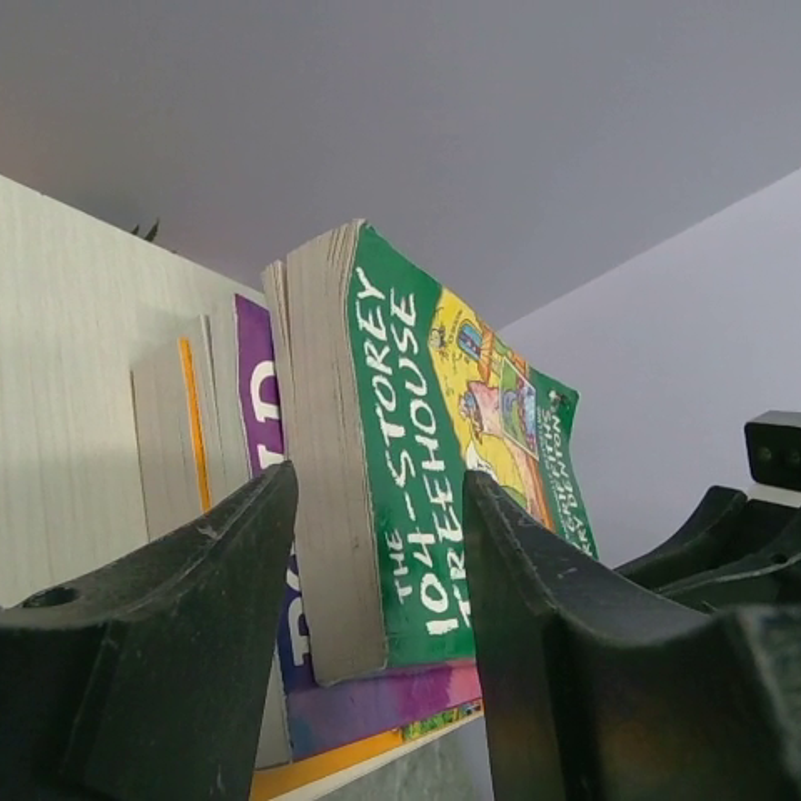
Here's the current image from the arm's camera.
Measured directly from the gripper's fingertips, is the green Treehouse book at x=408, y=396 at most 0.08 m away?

Yep.

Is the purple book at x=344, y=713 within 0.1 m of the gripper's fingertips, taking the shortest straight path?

Yep.

